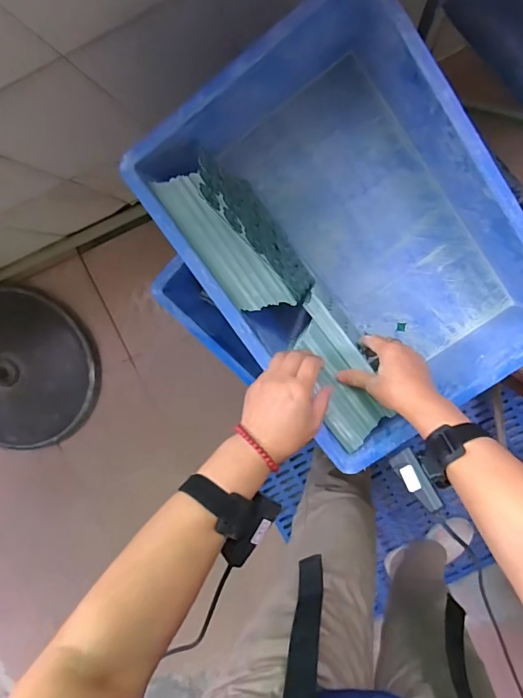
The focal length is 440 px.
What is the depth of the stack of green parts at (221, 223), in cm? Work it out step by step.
Opposite edges: (200, 158), (301, 304)
True size ≈ 22.8 cm
Size in pixels = √((301 - 200)² + (304 - 158)²) = 178 px
Depth = focal length · true size / size in pixels = 440 · 22.8 / 178 = 56.4 cm
